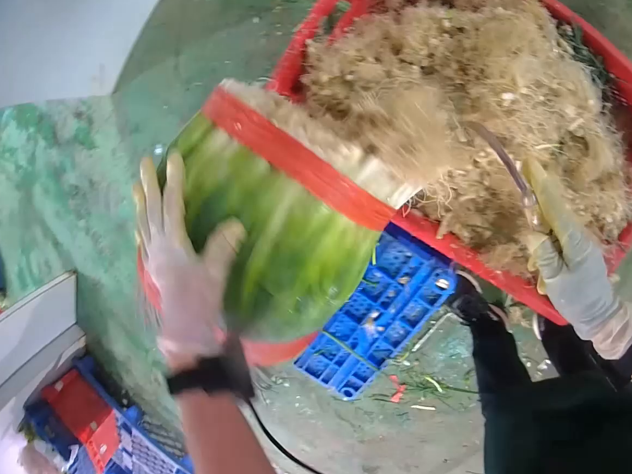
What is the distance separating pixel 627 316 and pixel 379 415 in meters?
0.98

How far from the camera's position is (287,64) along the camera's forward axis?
0.48 meters

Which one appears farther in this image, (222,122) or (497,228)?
(497,228)

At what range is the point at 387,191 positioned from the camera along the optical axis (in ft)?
1.07

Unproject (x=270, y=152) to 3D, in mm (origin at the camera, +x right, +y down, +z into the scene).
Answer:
(-42, -73, 284)

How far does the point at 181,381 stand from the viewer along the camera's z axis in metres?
0.26

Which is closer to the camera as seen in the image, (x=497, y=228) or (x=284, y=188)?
(x=284, y=188)

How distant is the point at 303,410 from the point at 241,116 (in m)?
1.09

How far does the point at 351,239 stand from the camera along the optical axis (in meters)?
0.32

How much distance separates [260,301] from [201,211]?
0.10 meters

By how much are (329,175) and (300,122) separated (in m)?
0.07

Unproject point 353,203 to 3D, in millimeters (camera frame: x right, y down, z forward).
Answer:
(33, -30, 300)

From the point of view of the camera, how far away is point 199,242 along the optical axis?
0.29 m

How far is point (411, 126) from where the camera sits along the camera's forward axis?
26.8cm

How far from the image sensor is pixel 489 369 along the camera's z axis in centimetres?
55.0

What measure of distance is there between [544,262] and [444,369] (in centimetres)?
73.6

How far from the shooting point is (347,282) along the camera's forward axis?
1.206 feet

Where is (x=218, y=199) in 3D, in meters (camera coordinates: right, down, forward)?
(-0.089, -0.033, 0.291)

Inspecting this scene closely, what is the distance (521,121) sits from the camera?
0.35 meters

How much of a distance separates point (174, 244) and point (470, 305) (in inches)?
26.70
